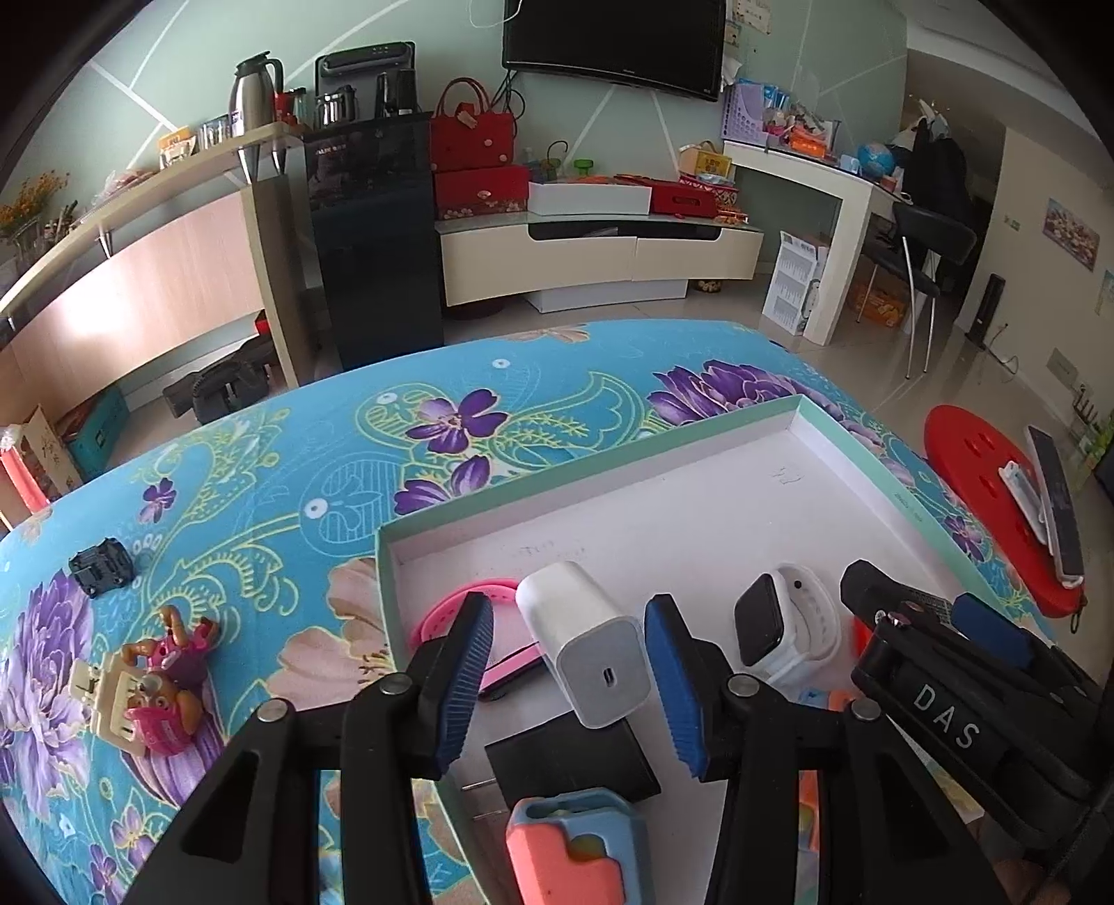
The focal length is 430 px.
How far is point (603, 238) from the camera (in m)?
1.189
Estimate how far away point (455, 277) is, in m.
1.096
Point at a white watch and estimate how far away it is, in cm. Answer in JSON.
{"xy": [780, 627], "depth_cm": 15.0}
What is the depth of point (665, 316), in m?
1.437
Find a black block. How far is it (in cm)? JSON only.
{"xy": [571, 763], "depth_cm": 12.2}
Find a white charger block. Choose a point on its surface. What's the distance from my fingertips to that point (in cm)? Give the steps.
Where the fingertips would meet: pixel (564, 602), depth ≈ 13.1 cm
White charger block: pixel (592, 651), depth ≈ 10.3 cm
Forward = object depth - fingertip depth = 10.3 - 13.1 = -2.8 cm
Right of the fingertips ≈ 0.7 cm
Down from the fingertips ≈ 0.6 cm
Distance = sqrt(forward^2 + right^2 + down^2) = sqrt((-2.8)^2 + 0.7^2 + 0.6^2) = 2.9 cm
